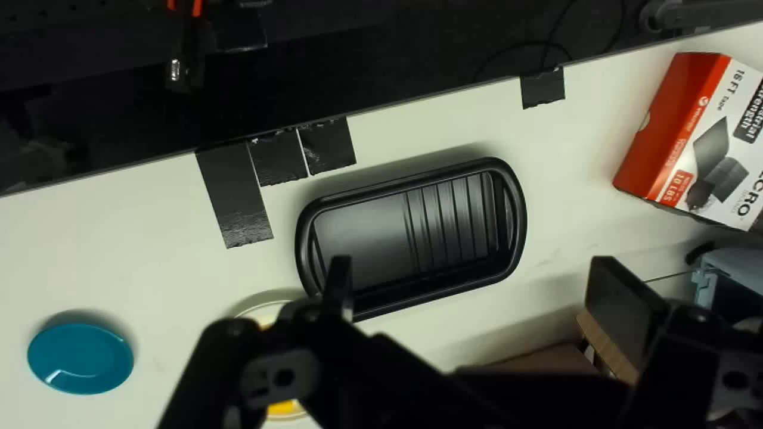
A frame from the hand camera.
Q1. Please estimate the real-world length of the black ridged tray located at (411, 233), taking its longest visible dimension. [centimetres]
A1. roughly 25.5 centimetres

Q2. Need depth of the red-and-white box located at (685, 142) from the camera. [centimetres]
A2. roughly 45.9 centimetres

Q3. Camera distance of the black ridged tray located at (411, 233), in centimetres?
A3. roughly 49.1 centimetres

